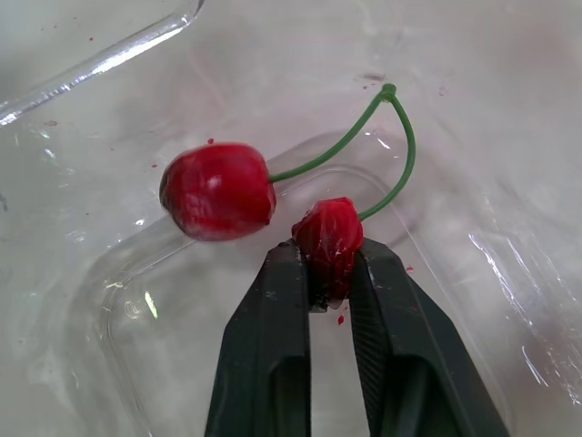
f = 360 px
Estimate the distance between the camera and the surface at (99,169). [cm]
12.0 cm or so.
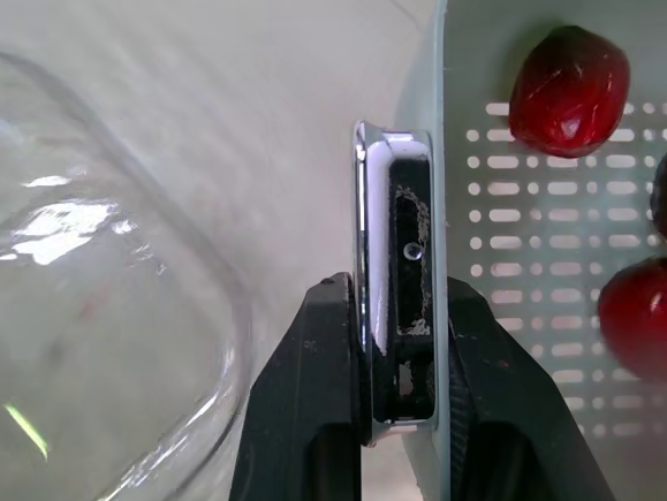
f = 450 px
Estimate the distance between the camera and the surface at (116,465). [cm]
17.8 cm or so.
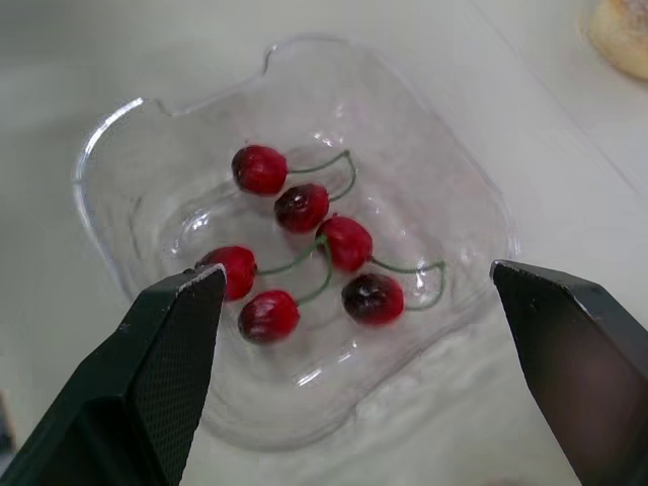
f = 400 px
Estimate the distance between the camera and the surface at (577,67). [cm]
29.9 cm or so.
